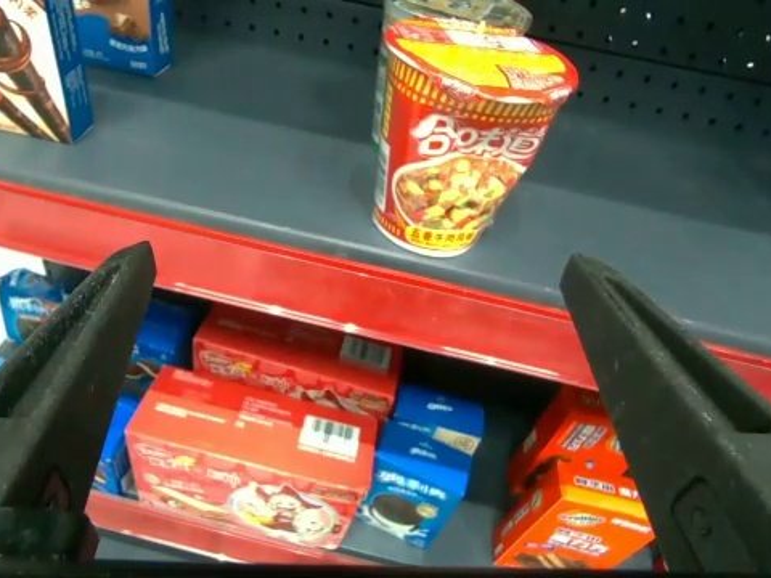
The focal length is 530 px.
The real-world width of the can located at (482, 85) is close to 8 centimeters.
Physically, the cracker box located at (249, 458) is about 23 centimeters in length.
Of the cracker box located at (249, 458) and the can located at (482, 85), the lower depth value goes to the can.
